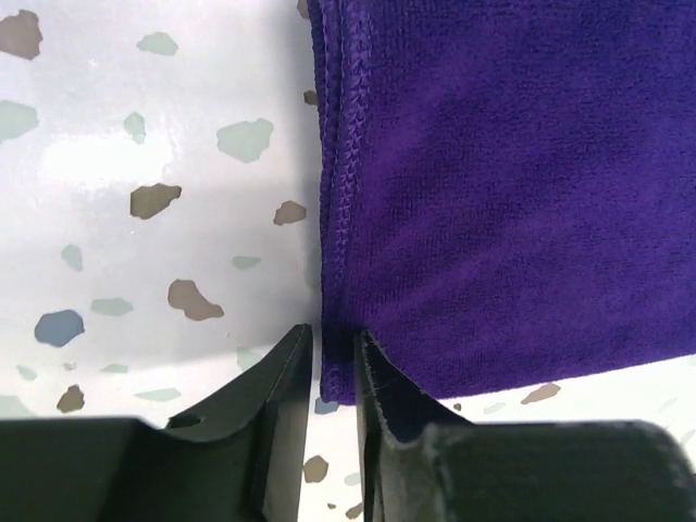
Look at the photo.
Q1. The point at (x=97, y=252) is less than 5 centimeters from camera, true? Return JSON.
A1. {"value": false}

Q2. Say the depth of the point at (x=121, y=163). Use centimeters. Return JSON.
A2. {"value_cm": 11.1}

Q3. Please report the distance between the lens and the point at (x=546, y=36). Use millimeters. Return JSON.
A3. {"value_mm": 115}

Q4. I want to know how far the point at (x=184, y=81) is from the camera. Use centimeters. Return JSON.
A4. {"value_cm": 10.5}

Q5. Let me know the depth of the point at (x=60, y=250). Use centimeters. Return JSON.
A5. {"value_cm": 11.9}

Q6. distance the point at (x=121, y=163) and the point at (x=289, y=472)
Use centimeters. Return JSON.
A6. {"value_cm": 8.8}

